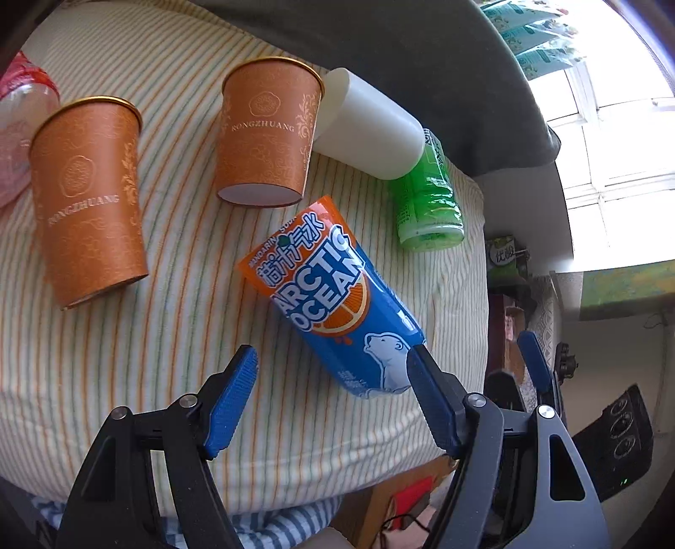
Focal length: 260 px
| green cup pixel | (426, 199) |
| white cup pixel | (367, 127) |
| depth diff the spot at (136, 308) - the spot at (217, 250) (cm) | -3.5 |
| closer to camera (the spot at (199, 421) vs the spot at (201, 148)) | spot at (199, 421) |
